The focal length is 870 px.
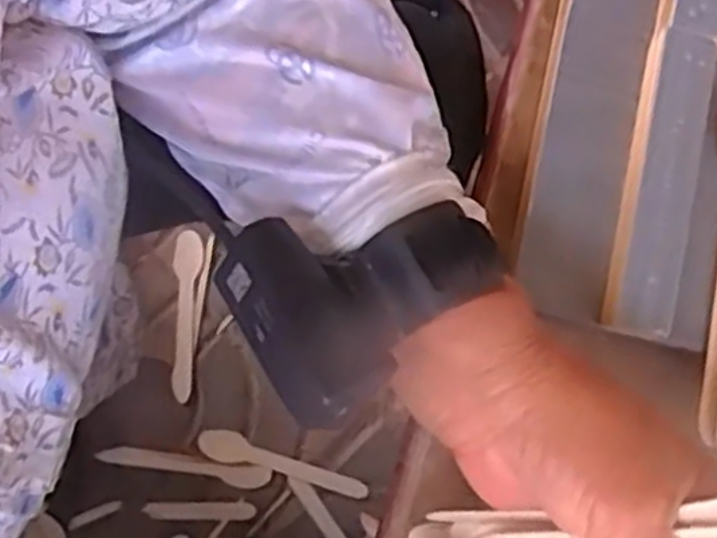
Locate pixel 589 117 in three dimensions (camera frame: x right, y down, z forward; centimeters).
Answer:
(9.6, -6.3, 35.9)

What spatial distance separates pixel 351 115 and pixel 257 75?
37mm

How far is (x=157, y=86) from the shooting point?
1.069 feet

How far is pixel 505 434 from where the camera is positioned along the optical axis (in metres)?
0.284

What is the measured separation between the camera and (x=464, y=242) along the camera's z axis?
29.7 cm

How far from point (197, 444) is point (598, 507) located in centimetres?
54.8

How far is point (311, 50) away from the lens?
30.5 centimetres

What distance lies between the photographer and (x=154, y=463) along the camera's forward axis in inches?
29.96

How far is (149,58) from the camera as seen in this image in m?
0.318

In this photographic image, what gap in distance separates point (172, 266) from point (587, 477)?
585 mm

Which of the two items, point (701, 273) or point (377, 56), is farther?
point (701, 273)

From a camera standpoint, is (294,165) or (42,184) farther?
(294,165)

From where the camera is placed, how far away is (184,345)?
0.779 metres

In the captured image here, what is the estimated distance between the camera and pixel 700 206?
1.174 feet

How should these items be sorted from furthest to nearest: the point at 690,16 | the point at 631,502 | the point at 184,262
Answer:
the point at 184,262 > the point at 690,16 > the point at 631,502

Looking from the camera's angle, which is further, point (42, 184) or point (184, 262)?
point (184, 262)

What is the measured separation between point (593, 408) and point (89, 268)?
17.9 centimetres

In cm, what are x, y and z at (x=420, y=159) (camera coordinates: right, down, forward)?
(2.2, -3.9, 30.8)

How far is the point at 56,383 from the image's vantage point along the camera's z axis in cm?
30.2

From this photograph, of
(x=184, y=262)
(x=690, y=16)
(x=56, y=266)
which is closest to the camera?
(x=56, y=266)

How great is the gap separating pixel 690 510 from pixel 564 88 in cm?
17.5

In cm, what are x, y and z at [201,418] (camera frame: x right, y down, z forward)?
(-13.8, 13.2, 76.8)

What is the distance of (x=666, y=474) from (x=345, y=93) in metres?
0.164
